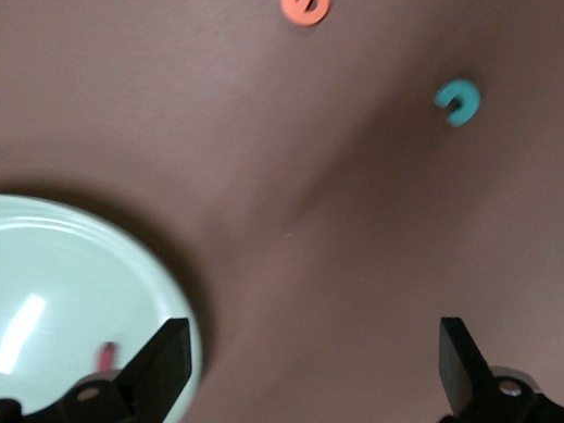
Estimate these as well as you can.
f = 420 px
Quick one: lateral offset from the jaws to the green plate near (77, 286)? 15.3 cm left
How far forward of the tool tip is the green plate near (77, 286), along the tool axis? 9.0 cm
